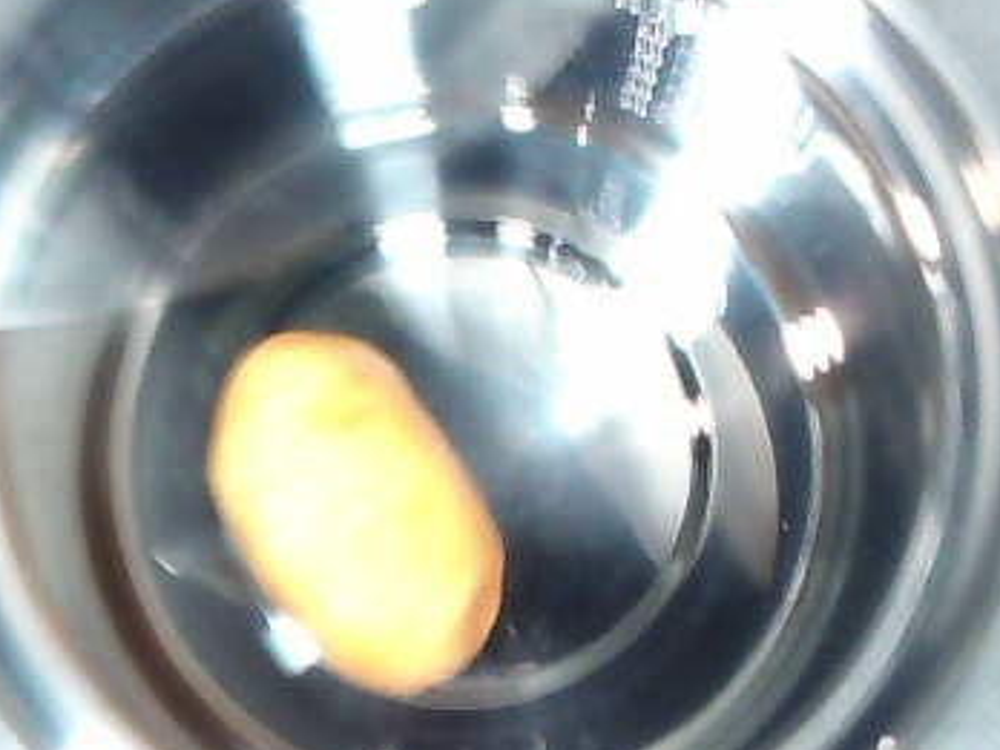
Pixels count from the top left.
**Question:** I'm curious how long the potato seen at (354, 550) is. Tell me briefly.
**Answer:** Estimated 9.1 centimeters.

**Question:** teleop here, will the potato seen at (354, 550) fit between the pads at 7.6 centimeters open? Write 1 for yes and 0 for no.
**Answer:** 1

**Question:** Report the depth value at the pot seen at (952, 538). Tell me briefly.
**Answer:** 26.6 centimeters.

